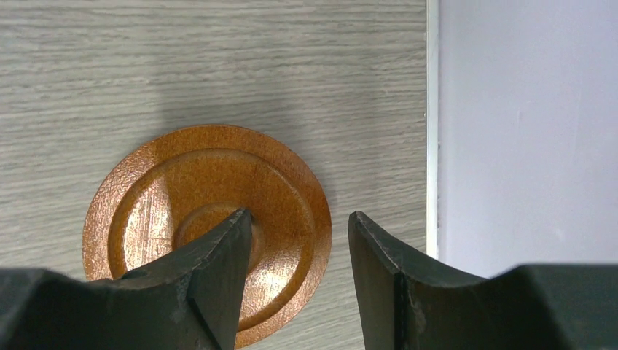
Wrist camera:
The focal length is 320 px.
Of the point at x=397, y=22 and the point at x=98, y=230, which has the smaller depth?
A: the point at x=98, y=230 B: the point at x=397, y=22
A: the point at x=98, y=230
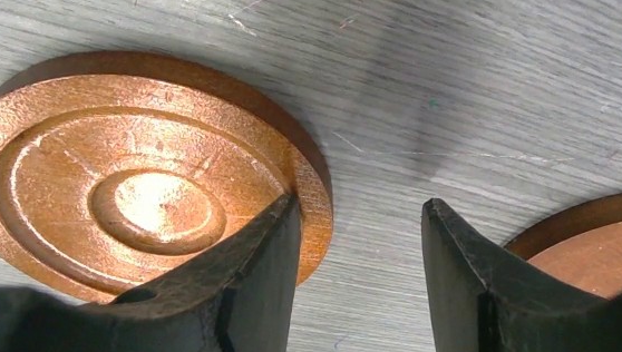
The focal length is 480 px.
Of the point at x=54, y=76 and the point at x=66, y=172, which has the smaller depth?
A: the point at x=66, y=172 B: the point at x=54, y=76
B: the point at x=54, y=76
